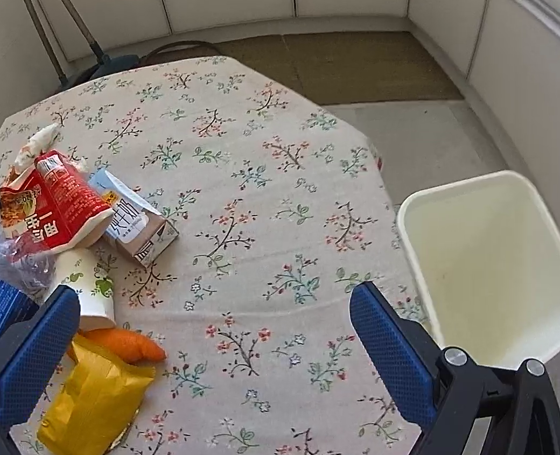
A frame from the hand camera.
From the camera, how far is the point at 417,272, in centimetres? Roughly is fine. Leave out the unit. 29
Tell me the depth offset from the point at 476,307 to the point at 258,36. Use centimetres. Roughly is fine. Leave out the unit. 53
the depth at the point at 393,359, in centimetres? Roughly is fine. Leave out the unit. 8
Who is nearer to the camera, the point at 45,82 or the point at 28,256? point at 28,256
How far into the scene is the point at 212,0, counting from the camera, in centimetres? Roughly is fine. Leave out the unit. 81
